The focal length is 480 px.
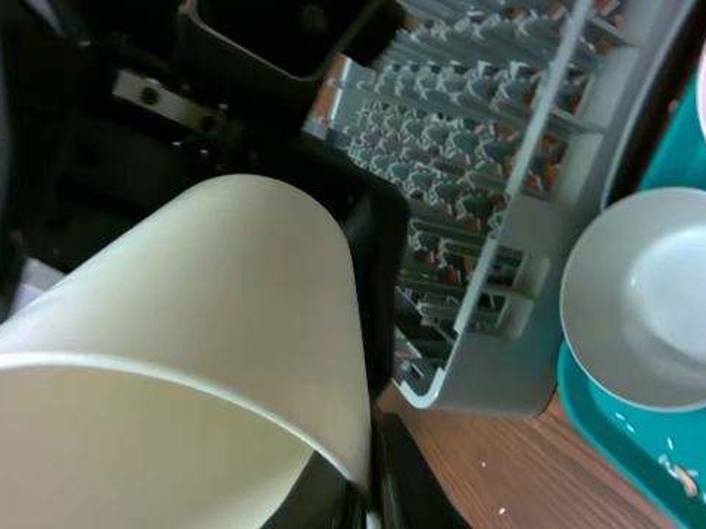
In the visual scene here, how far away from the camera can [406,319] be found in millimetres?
442

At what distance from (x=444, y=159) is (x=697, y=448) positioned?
328mm

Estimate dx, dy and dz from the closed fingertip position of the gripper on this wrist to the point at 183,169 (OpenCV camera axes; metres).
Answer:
(-0.054, -0.063, 0.051)

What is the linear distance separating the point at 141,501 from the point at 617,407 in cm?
29.6

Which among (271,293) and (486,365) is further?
(486,365)

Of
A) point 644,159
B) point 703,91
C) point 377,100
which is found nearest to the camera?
point 703,91

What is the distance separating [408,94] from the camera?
22.56 inches

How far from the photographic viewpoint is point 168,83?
136 mm

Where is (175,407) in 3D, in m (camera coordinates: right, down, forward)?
(-0.042, 0.034, 0.115)

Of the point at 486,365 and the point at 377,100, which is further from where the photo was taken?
the point at 377,100

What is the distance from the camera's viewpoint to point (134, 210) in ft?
0.47

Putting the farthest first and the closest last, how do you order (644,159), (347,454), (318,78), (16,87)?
(644,159), (318,78), (16,87), (347,454)

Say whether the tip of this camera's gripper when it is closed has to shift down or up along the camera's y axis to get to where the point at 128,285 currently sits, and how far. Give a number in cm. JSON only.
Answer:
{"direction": "up", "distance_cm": 3.1}

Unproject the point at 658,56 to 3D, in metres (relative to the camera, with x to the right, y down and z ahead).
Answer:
(0.182, -0.124, 0.277)

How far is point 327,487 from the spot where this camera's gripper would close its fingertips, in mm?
32

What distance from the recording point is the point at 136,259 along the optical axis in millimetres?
83

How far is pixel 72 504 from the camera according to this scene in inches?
3.99

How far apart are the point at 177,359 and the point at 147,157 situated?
0.10 m

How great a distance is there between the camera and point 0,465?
9.2cm

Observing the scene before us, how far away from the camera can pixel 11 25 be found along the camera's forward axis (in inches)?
4.32

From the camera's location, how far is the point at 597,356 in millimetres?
285

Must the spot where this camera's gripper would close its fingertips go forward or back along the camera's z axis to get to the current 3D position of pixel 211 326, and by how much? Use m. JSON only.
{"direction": "back", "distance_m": 0.024}

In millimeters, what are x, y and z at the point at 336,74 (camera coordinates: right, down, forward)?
(-24, -280, 701)

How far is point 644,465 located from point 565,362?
0.08 metres

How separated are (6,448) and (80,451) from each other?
0.01m

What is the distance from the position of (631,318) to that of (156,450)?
29.3cm

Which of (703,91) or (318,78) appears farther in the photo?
(703,91)
